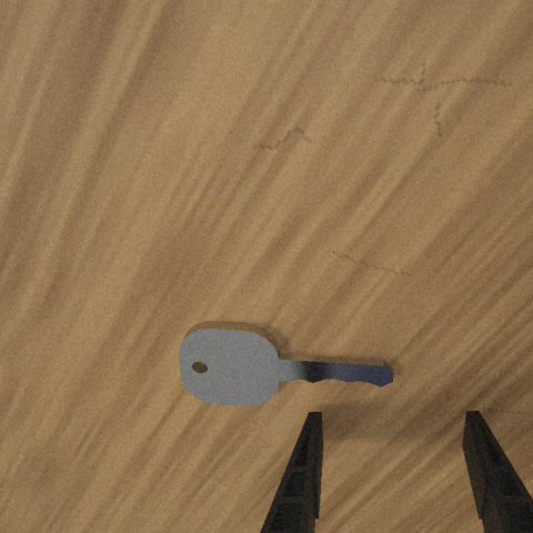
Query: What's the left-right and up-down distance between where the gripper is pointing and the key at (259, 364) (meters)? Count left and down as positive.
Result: (+0.036, -0.024)
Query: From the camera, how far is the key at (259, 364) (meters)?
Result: 0.140
